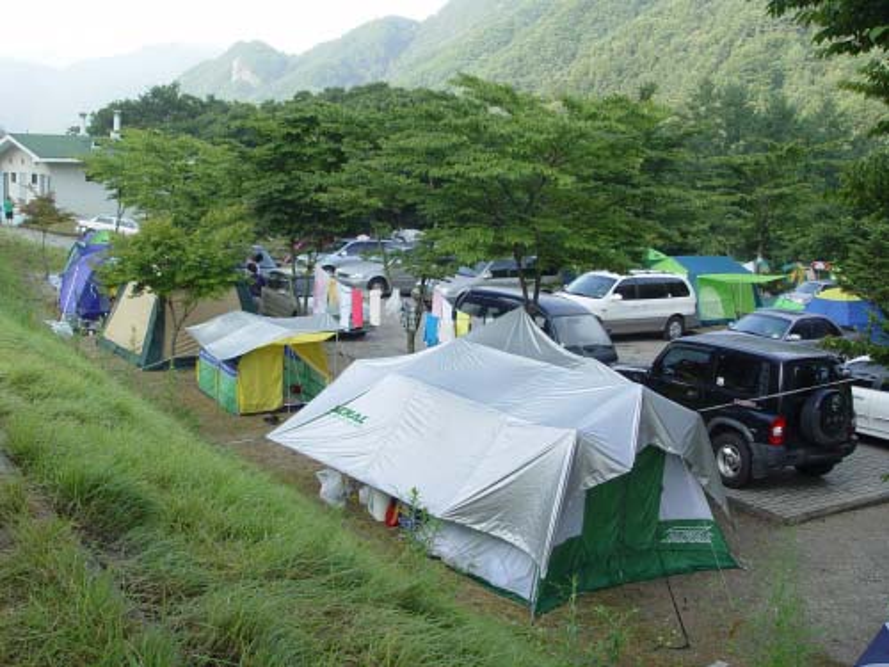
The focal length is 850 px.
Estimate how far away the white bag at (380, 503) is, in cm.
928.1
